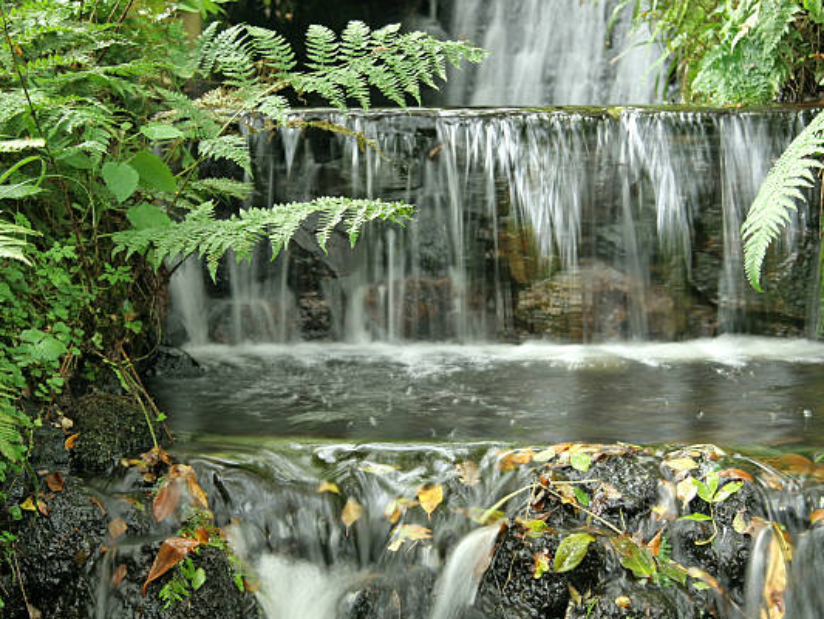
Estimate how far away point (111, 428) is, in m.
3.02
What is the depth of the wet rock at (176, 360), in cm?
471.5
